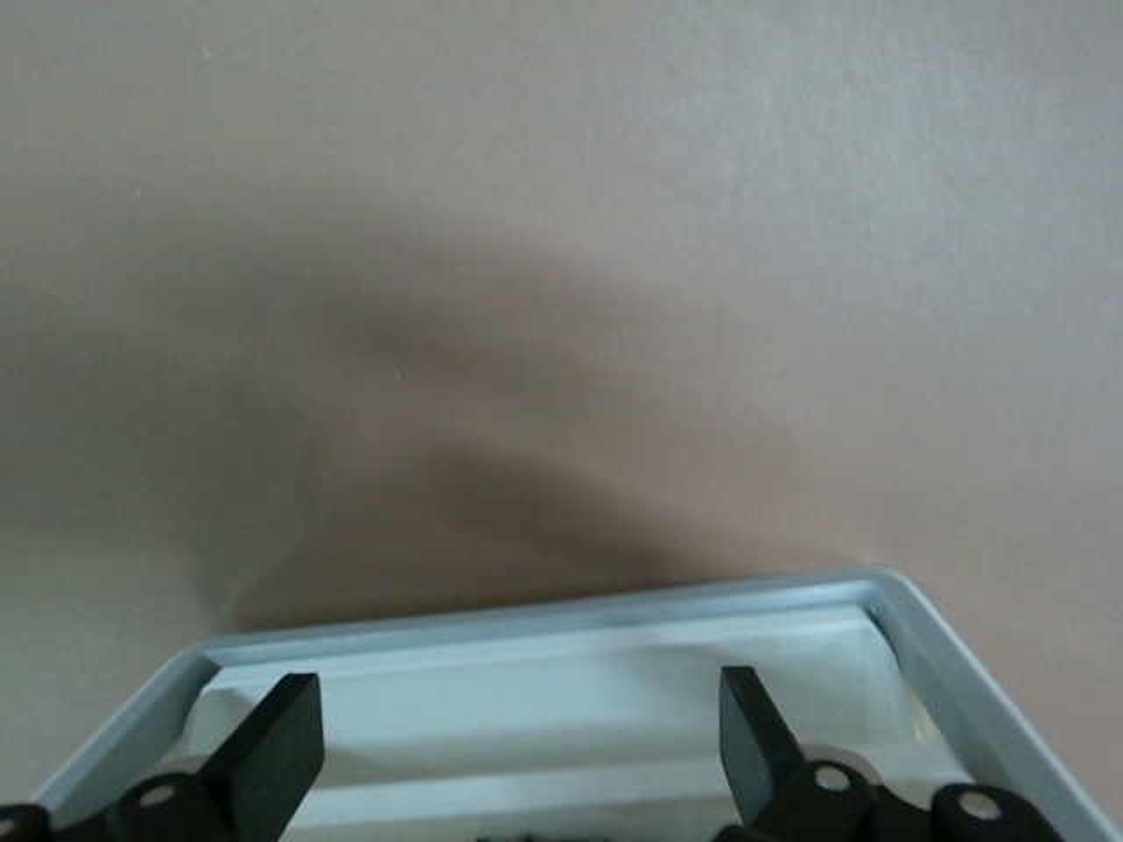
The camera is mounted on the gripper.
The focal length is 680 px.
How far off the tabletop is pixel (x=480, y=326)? 0.0 centimeters
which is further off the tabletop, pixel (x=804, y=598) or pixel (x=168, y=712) pixel (x=168, y=712)
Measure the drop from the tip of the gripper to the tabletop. 9.3 centimeters
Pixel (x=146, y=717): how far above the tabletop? 4.7 centimeters
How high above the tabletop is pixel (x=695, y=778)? 9.0 centimeters
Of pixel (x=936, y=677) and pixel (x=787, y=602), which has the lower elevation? pixel (x=787, y=602)
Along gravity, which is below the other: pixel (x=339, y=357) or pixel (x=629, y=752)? pixel (x=339, y=357)
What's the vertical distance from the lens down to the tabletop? 22.7 centimeters
